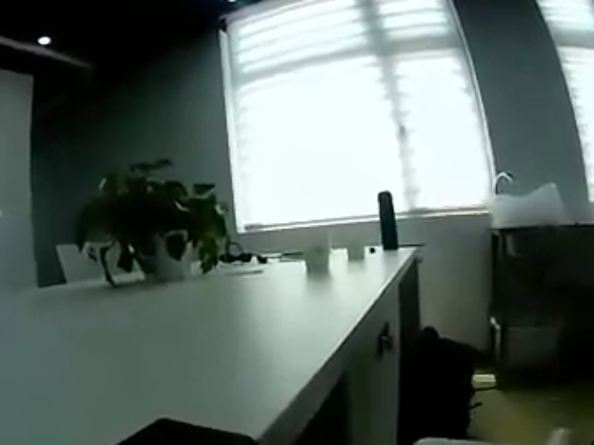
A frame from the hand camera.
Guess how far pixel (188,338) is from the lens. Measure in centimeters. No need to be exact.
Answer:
31 centimeters
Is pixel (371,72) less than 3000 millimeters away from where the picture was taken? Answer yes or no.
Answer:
yes
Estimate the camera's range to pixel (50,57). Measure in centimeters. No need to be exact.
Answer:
248 centimeters
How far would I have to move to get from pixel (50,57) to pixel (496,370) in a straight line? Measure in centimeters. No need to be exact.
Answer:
398 centimeters
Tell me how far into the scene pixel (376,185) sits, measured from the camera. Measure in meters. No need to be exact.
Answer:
2.28 meters
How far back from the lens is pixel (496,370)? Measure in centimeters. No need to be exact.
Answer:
164 centimeters
